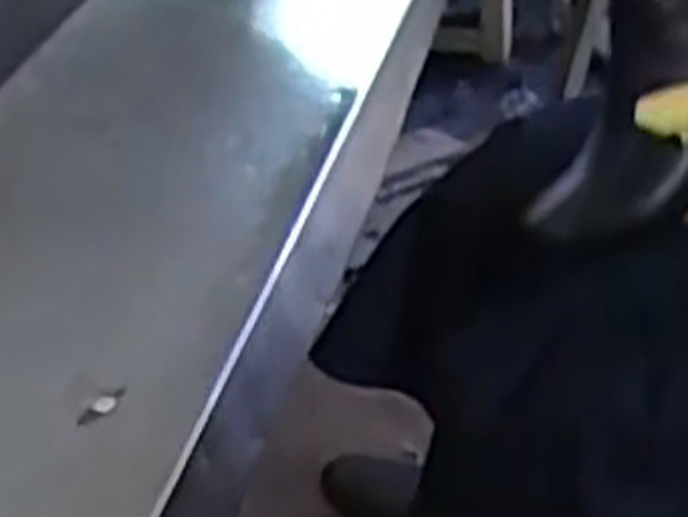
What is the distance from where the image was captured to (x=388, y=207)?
2.294 metres

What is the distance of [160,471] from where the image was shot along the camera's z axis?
562 millimetres

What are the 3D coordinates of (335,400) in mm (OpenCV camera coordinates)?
(-8, 153, 1537)

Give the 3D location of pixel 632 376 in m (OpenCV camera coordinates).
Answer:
(0.209, 0.085, 1.022)

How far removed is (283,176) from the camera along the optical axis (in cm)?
79.0

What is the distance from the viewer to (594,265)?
3.354 feet

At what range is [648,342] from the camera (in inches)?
40.16

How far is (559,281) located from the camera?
1042 mm

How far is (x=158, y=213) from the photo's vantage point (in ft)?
2.719

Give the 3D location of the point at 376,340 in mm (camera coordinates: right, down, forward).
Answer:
(26, 63, 1099)

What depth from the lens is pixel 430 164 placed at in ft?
7.934

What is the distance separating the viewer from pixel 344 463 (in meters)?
1.522
